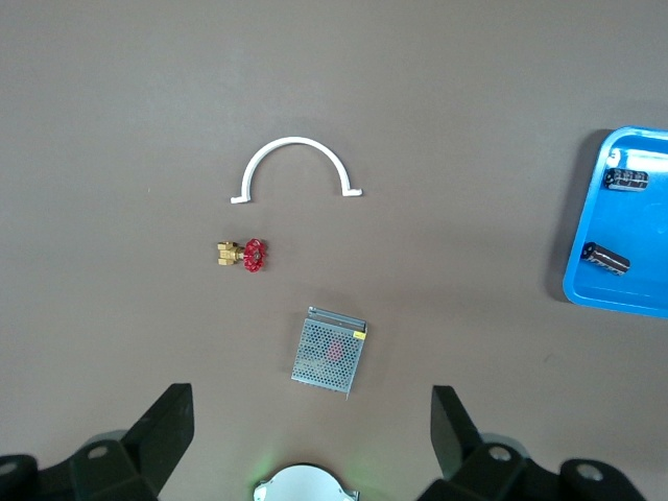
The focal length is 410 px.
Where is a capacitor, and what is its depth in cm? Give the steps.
Location: (606, 258)
Edge pixels: (584, 248), (627, 269)
Size in pixels = √((627 - 584)² + (269 - 248)²) = 48 px
True size ≈ 6.8 cm
Distance from the camera = focal length × true size / size in pixels = 410 × 6.8 / 48 = 58.1 cm
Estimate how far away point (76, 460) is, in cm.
10.1
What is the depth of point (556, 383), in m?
0.673
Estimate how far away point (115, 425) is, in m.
0.746
